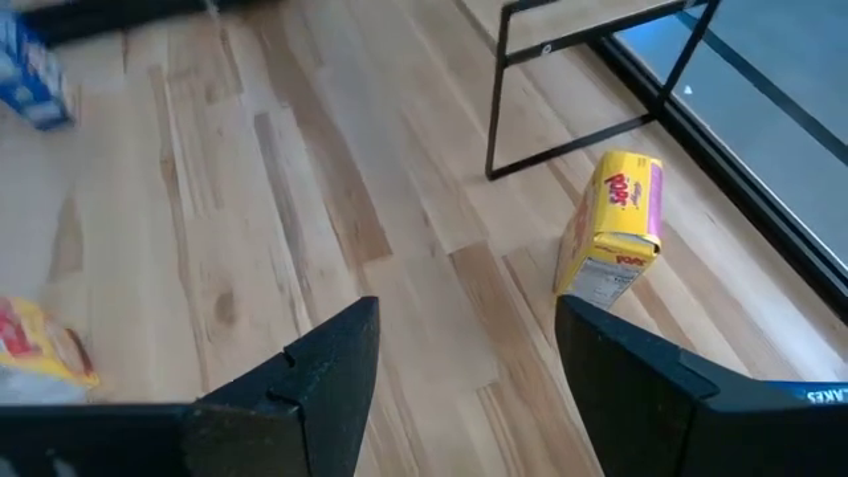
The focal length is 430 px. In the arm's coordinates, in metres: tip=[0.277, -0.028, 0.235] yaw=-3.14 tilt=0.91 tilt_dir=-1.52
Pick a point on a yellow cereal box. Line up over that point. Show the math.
Yellow cereal box: at (611, 237)
Spot straight below the gripper: (465, 435)
Gap right in the picture ≈ 0.089 m
Gap up in the picture ≈ 0.096 m
Picture right, in the arm's axes = (cos(yaw), sin(yaw)) = (cos(-3.14), sin(-3.14)) = (-1.000, -0.002)
Picture up, in the arm's axes = (-sin(yaw), cos(yaw)) = (0.002, -1.000)
Move = gap right * picture right + gap up * picture up = 0.089 * (-1.000, -0.002) + 0.096 * (0.002, -1.000) = (-0.089, -0.096) m
Goal = tip + move = (0.277, -0.028) + (-0.089, -0.096) = (0.188, -0.124) m
Distance to move = sqrt((-0.089)^2 + (-0.096)^2) = 0.131 m
Lined up to begin with (within 0.02 m)? 0.131 >= 0.02, so no
